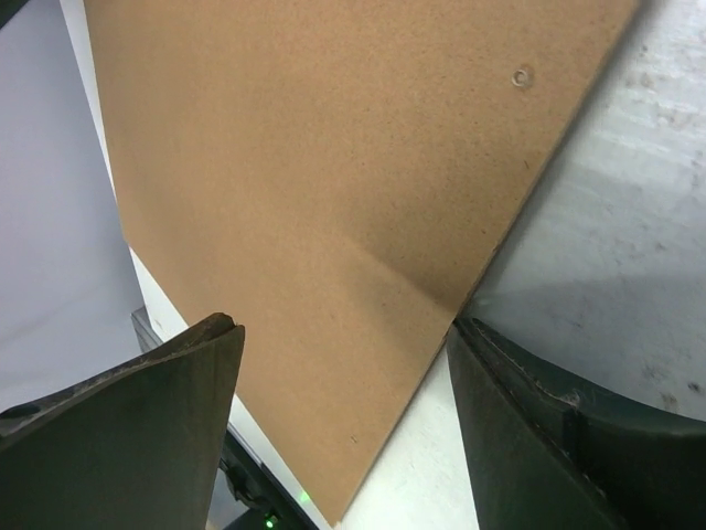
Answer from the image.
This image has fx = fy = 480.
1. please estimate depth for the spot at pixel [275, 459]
35.9 cm.
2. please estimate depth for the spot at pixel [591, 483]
6.2 cm.
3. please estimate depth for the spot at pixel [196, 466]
11.0 cm.
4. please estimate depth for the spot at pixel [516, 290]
13.3 cm.
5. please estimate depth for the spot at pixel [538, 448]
7.9 cm.
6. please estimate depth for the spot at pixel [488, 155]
12.2 cm.
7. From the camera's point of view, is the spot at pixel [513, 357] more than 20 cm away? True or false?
False.
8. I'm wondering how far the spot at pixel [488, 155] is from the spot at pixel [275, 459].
30.9 cm.
